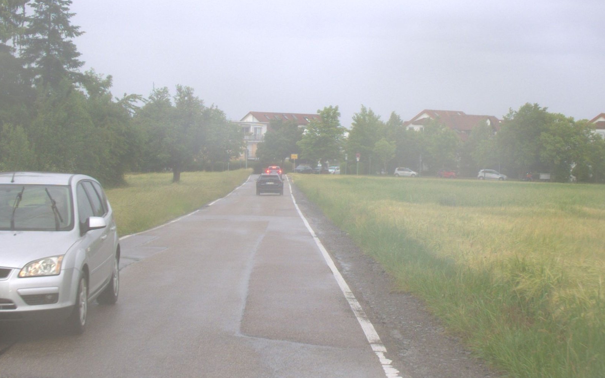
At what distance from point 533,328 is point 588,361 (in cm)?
164

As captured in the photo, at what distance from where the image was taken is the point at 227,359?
1075 cm

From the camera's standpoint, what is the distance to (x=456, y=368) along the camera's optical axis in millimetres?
10374

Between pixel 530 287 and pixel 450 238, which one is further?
pixel 450 238

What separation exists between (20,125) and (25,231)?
58634 mm

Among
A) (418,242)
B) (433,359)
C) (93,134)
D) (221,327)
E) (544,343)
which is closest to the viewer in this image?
(544,343)

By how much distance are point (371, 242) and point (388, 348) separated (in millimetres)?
16096

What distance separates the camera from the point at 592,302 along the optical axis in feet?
32.8

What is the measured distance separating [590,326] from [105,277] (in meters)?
5.49

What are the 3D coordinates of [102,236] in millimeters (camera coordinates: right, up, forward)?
(-2010, -479, 13136)

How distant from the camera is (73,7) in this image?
7897cm

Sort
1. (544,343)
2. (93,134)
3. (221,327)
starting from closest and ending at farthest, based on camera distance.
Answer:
(544,343) < (221,327) < (93,134)

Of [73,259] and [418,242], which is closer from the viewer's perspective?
[73,259]

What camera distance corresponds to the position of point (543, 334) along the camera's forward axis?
10.3 m

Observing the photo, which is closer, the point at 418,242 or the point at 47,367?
the point at 47,367

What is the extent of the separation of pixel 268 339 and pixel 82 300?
1.76 metres

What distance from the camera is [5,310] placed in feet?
38.8

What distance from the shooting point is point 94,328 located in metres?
12.3

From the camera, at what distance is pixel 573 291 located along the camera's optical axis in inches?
442

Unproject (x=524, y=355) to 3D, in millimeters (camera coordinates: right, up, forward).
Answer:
(1663, -1241, 9798)

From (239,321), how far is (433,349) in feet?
8.42

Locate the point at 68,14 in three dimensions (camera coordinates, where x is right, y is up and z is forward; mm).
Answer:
(-14312, 10580, 79602)

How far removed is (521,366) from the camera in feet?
31.4
